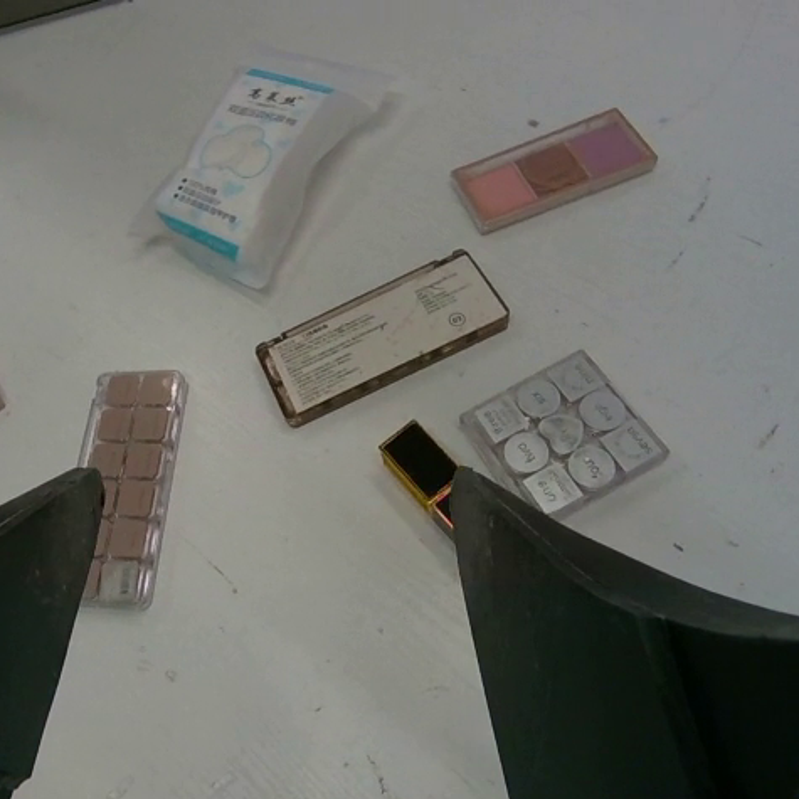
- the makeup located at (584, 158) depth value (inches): 14.8
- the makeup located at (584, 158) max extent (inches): 4.2
